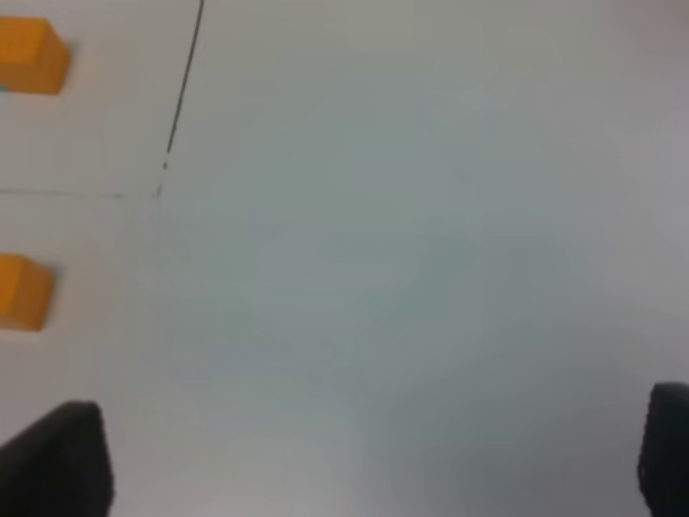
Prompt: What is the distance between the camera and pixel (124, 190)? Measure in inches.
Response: 17.8

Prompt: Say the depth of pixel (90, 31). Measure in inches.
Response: 19.9

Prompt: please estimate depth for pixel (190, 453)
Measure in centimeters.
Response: 38.5

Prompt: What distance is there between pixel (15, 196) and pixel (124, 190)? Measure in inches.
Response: 2.9

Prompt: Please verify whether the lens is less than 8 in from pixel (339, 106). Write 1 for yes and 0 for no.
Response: 0

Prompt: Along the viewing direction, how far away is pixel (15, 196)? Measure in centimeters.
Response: 45.4

